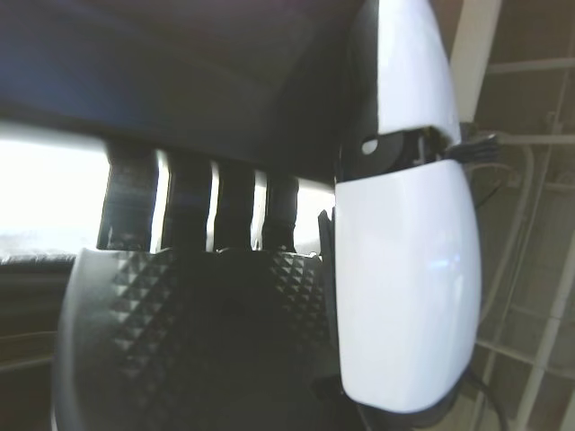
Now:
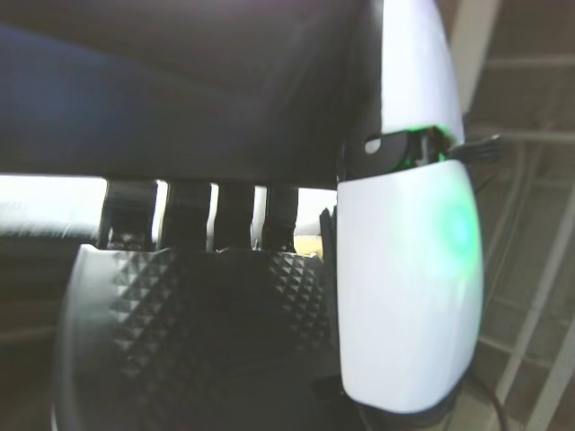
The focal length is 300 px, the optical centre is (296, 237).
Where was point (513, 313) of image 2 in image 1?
[533, 322]
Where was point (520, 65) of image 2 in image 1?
[523, 71]
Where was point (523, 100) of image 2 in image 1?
[529, 104]
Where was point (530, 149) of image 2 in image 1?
[540, 153]
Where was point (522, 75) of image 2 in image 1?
[526, 80]
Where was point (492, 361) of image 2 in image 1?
[515, 374]
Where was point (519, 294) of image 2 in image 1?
[538, 301]
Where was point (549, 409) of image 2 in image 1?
out of view
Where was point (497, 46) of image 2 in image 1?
[498, 53]
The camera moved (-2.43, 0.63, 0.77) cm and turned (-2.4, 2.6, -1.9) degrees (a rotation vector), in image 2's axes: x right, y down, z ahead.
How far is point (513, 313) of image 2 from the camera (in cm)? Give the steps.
Same point in image 1: (533, 322)
Lens distortion: too large to triangulate
Depth by eye ≈ 172.3 cm
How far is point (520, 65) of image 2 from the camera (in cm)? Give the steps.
Same point in image 1: (523, 71)
Lens distortion: too large to triangulate
Depth by eye ≈ 137.8 cm
